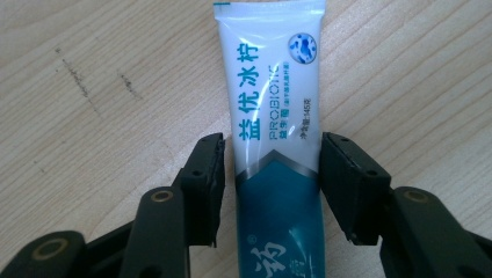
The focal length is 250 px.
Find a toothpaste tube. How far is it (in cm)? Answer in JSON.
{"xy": [268, 30], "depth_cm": 8.4}
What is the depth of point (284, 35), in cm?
8.4
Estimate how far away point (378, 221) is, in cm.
7.0
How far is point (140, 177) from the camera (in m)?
0.12
